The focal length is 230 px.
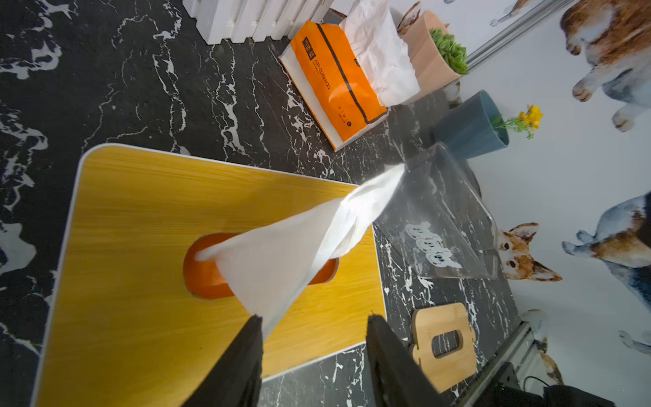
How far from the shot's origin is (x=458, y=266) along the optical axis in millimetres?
331

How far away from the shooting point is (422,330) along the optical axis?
1.166 feet

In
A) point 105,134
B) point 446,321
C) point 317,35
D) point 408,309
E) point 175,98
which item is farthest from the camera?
point 446,321

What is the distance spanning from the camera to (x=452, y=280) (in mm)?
461

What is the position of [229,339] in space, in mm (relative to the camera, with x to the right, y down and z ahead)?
(-50, 74, 128)

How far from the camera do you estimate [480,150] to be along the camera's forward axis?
20.74 inches

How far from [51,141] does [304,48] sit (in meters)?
0.277

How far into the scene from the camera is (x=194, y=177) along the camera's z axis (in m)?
0.142

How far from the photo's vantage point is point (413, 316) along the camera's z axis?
0.359 metres

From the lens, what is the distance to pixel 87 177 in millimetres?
113

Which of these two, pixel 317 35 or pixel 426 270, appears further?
pixel 426 270

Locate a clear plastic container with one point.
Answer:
(440, 218)

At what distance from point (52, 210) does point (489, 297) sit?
0.731 metres

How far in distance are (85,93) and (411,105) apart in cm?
59.0

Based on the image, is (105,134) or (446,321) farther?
(446,321)

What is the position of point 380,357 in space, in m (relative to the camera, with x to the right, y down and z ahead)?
(0.022, 0.051, 0.078)

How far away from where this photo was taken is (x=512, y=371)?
0.480 meters

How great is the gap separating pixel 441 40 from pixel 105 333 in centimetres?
56.2
